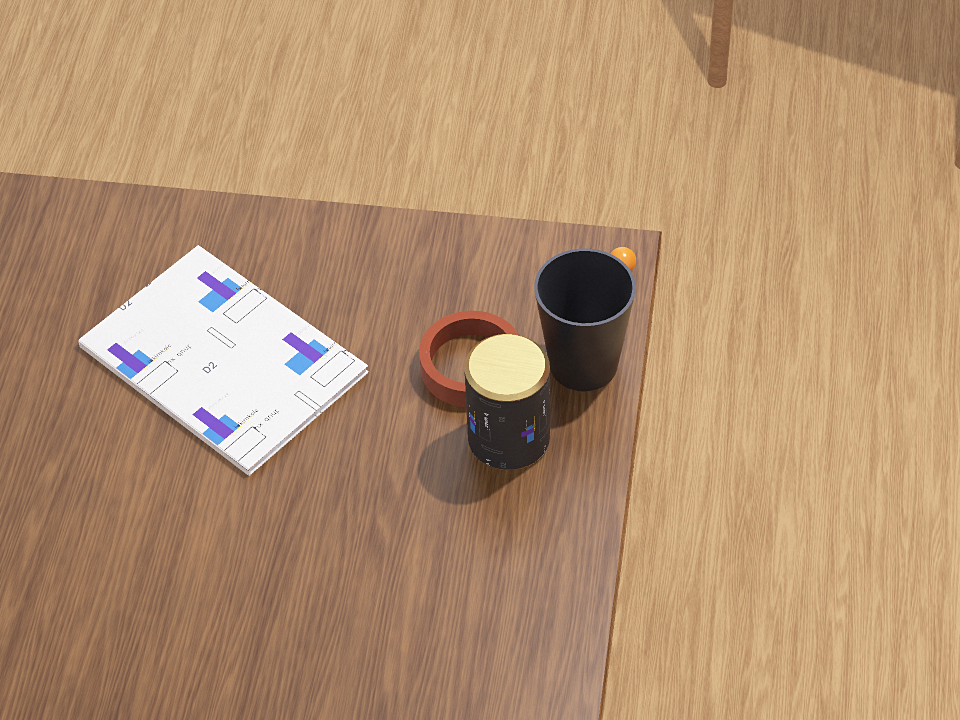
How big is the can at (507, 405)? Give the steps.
True span ≈ 12.5 cm
Endpoints: (507, 334), (507, 469)
Span in the image = 469 − 334 = 135 px
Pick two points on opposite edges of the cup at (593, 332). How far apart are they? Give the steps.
True span ≈ 12.8 cm
Endpoints: (577, 249), (604, 385)
Span in the image = √((604 − 577)² + (385 − 249)²) = 139 px
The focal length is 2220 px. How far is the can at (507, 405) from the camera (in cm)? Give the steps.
Distance from the camera = focal length × true span / span in the image = 2220 × 12.5 / 135 = 205.6 cm
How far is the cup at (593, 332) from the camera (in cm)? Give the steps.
Distance from the camera = focal length × true span / span in the image = 2220 × 12.8 / 139 = 204.4 cm
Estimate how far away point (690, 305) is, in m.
3.003
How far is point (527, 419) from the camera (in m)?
1.931
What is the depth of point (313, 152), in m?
3.198
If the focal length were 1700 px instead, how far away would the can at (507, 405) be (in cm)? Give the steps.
Distance from the camera = focal length × true span / span in the image = 1700 × 12.5 / 135 = 157.4 cm
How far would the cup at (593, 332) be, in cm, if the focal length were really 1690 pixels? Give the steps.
Distance from the camera = focal length × true span / span in the image = 1690 × 12.8 / 139 = 155.6 cm
